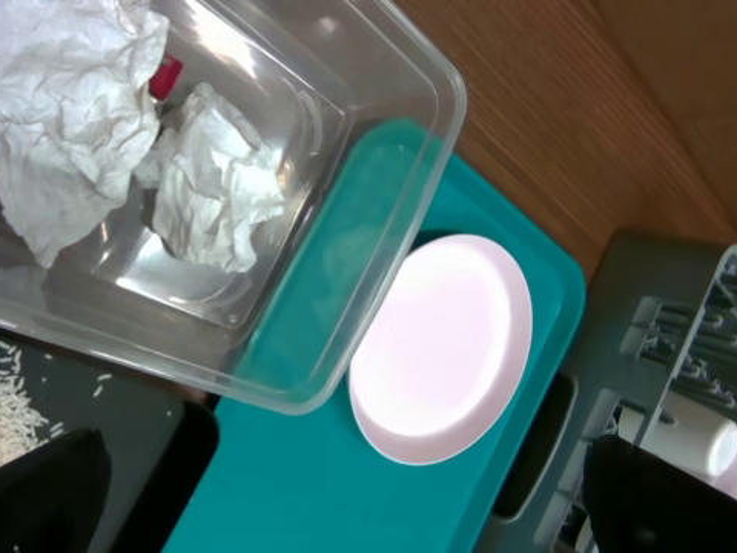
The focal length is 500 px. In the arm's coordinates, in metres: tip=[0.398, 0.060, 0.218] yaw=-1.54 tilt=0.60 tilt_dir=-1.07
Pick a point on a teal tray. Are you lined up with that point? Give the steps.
Teal tray: at (301, 490)
Going straight down, the gripper lands at: (141, 268)
Error right in the picture ~ 0.100 m
Error up in the picture ~ -0.176 m
Picture right, in the arm's axes = (cos(yaw), sin(yaw)) = (cos(-1.54), sin(-1.54)) = (0.031, -1.000)
Picture up, in the arm's axes = (-sin(yaw), cos(yaw)) = (1.000, 0.031)
Move = error right * picture right + error up * picture up = 0.100 * (0.031, -1.000) + (-0.176) * (1.000, 0.031) = (-0.173, -0.105) m
New position = tip + move = (0.398, 0.060) + (-0.173, -0.105) = (0.225, -0.045) m
Length of the move = sqrt((-0.173)**2 + (-0.105)**2) = 0.202 m
Lined up (within 0.02 m)? 0.202 >= 0.02, so no
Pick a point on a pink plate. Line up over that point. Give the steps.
Pink plate: at (441, 358)
Going straight down, the gripper lands at: (141, 268)
Error right in the picture ~ 0.230 m
Error up in the picture ~ -0.096 m
Picture right, in the arm's axes = (cos(yaw), sin(yaw)) = (cos(-1.54), sin(-1.54)) = (0.031, -1.000)
Picture up, in the arm's axes = (-sin(yaw), cos(yaw)) = (1.000, 0.031)
Move = error right * picture right + error up * picture up = 0.230 * (0.031, -1.000) + (-0.096) * (1.000, 0.031) = (-0.089, -0.233) m
New position = tip + move = (0.398, 0.060) + (-0.089, -0.233) = (0.309, -0.173) m
Length of the move = sqrt((-0.089)**2 + (-0.233)**2) = 0.249 m
Lined up before the move (within 0.02 m)? 0.249 >= 0.02, so no
